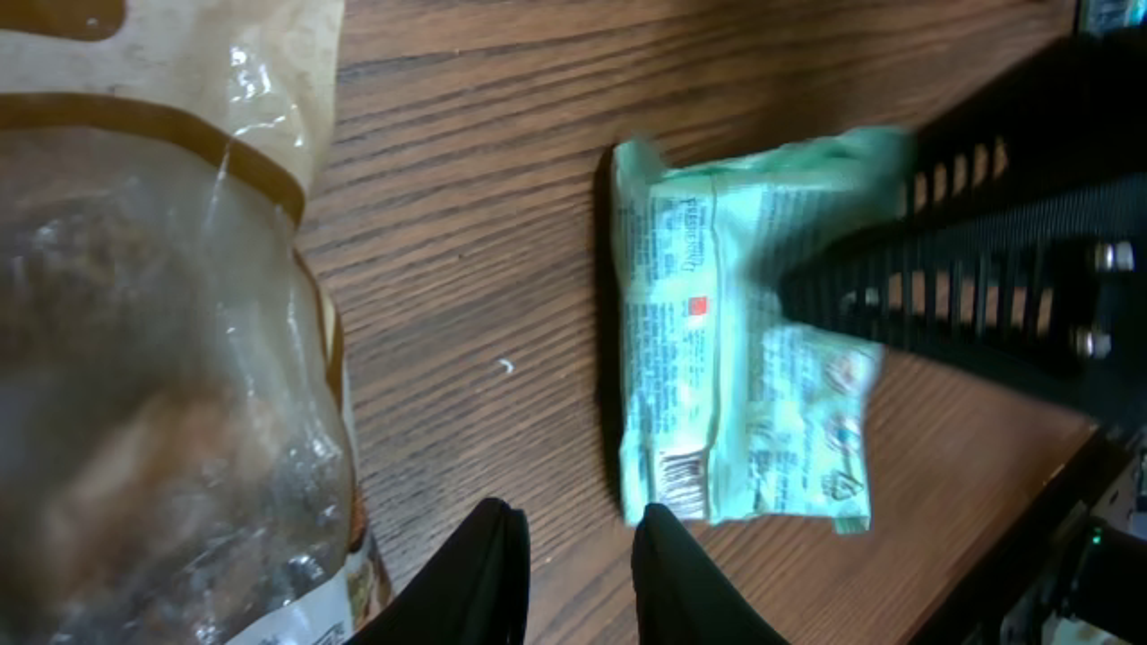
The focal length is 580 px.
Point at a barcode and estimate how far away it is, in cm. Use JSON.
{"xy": [683, 491], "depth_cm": 18.4}
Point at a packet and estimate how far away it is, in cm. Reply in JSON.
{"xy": [746, 384], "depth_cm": 17.9}
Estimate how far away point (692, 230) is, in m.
0.151
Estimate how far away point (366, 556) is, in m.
0.135
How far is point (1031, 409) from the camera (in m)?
0.369
